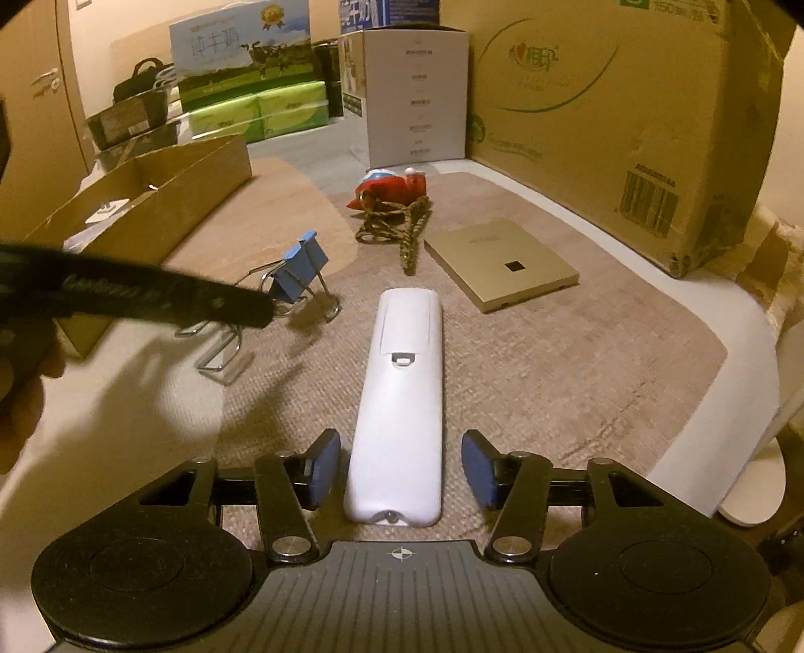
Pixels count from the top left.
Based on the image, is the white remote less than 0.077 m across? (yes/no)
Yes
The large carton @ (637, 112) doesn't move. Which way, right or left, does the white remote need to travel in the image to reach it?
Right
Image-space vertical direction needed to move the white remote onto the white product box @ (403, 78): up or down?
Up
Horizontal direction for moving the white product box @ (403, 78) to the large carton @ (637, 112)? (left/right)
Right
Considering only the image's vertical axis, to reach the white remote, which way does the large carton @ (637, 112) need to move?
Down
